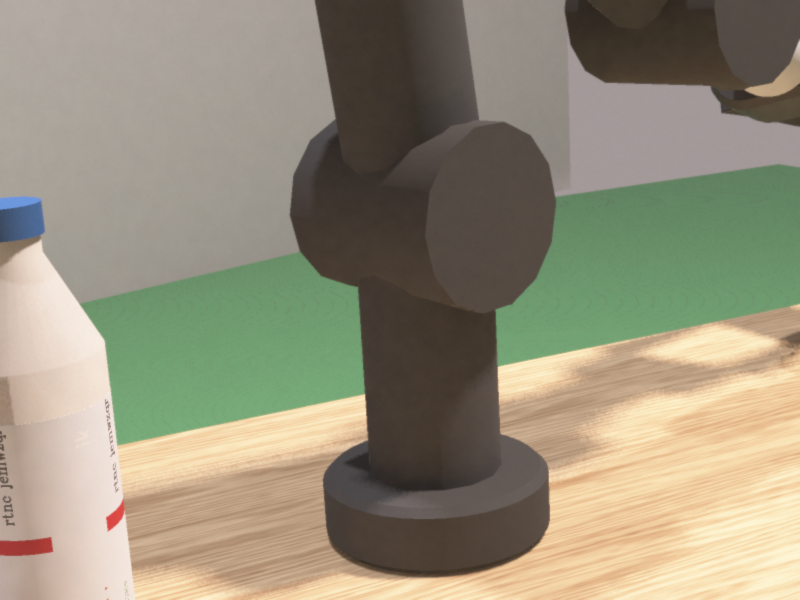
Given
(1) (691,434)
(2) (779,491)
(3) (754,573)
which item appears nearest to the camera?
(3) (754,573)

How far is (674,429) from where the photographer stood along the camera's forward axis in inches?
31.26

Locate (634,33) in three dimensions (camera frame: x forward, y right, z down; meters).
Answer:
(0.683, 0.126, -0.143)

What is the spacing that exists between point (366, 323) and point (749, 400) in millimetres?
327

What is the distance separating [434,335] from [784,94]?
324 mm

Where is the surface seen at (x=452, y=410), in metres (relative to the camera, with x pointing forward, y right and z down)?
(0.624, 0.026, 0.054)

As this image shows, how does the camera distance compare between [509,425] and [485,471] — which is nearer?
[485,471]

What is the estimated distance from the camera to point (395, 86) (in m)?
0.577

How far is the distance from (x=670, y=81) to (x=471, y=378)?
0.697 ft

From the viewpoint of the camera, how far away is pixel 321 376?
3545 millimetres

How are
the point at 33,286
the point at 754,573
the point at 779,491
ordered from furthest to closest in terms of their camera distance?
the point at 779,491 > the point at 754,573 > the point at 33,286

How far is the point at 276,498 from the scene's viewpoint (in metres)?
0.723

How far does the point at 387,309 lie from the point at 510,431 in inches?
8.64

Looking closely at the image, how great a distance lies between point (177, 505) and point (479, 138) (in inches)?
11.27

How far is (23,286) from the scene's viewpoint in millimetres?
503

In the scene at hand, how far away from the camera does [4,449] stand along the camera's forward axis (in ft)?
1.643

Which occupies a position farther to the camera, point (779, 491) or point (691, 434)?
point (691, 434)

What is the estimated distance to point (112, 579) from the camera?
1.755ft

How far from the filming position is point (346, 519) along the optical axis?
2.079 ft

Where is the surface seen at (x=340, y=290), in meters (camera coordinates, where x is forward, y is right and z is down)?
(4.501, -0.211, -0.034)

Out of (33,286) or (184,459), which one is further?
(184,459)

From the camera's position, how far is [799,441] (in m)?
0.763

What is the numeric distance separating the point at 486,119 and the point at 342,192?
207.28 inches
